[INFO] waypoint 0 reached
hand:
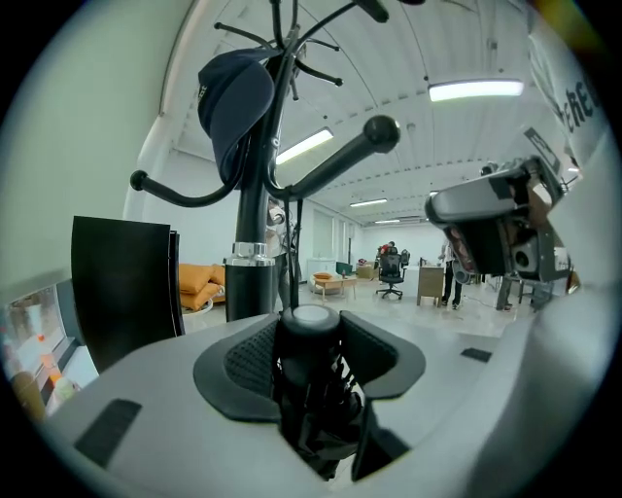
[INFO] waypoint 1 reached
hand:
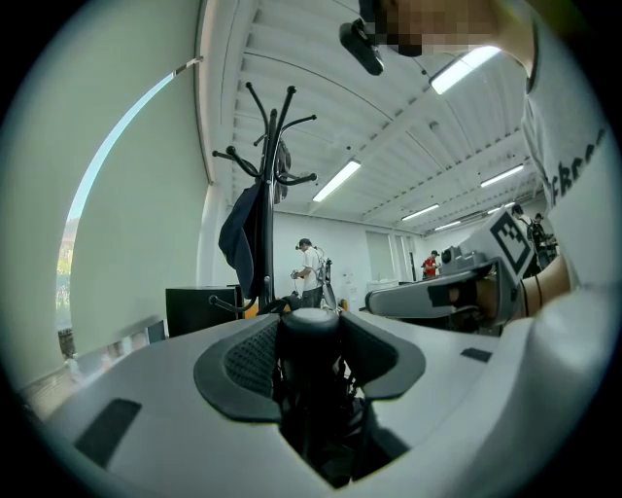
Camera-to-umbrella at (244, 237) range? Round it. 0.3 metres
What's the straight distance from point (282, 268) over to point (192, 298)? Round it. 2.4 metres
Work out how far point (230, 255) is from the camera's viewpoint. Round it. 0.3 metres
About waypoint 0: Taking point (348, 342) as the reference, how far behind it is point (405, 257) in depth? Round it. 3.4 metres
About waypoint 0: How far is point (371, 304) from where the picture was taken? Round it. 2.4 metres
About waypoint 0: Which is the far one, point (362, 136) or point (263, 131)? Point (263, 131)
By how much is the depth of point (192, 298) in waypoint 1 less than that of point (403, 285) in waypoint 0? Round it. 2.4 metres
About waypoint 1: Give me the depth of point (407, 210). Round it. 3.6 metres
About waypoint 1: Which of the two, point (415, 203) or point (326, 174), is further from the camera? Point (415, 203)
